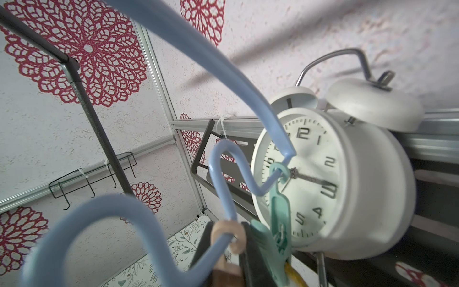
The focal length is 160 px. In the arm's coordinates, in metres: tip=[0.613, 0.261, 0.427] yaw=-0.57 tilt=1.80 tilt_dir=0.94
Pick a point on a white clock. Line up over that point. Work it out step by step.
White clock: pixel (349, 188)
Spot straight below the gripper: (228, 232)
Error right in the image: about 0.071 m
Error up in the image: about -0.001 m
Image right, in the arm's axes = (cos(yaw), sin(yaw)) = (cos(-0.57), sin(-0.57)) = (0.842, -0.540)
Image up, in the arm's axes = (-sin(yaw), cos(yaw)) = (0.540, 0.842)
Move = error right * image right + error up * image up = 0.071 * (0.842, -0.540) + (-0.001) * (0.540, 0.842) = (0.059, -0.039) m
Goal = tip + move = (0.613, 0.261) + (0.059, -0.039) = (0.672, 0.222) m
Length of the move = sqrt(0.059^2 + (-0.039)^2) = 0.071 m
Already lined up (within 0.02 m)? 0.071 >= 0.02, so no
